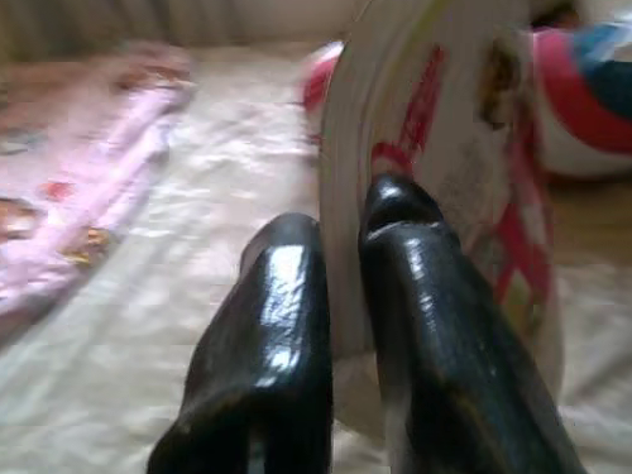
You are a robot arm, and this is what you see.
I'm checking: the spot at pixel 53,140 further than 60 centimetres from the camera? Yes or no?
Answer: Yes
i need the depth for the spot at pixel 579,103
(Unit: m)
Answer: 0.628 metres
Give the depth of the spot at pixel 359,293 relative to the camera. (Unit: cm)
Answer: 8.4 centimetres
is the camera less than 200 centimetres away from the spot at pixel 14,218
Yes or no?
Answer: Yes
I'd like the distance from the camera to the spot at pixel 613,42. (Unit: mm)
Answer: 645 millimetres
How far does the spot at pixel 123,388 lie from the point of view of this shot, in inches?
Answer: 22.2 inches
